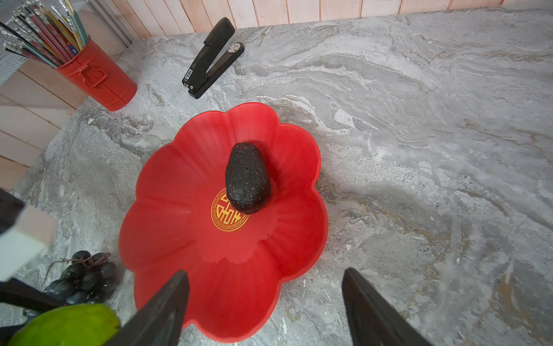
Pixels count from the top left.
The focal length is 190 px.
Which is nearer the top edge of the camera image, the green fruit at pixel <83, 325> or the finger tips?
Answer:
The finger tips
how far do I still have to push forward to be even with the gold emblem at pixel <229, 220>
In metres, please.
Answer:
0.140 meters
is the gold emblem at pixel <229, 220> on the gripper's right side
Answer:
Nope
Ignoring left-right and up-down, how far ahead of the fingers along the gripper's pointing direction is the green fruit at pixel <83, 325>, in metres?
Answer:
0.025 meters
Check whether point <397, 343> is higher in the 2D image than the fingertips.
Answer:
Nope
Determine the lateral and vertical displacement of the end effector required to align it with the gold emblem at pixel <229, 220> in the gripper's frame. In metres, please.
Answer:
0.044 meters left, 0.085 meters down
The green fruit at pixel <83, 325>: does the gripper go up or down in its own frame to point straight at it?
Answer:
Down
